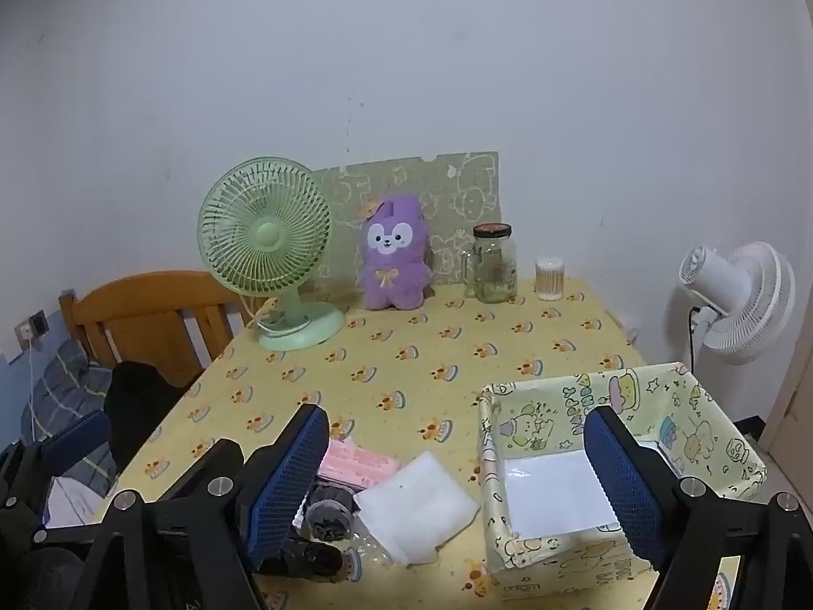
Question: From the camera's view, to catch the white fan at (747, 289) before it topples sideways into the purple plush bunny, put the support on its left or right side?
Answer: left

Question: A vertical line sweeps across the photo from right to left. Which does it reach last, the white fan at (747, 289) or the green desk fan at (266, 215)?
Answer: the green desk fan

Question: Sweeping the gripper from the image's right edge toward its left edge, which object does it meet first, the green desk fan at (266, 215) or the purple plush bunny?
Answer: the purple plush bunny

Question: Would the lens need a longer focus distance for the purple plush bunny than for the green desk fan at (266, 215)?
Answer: yes

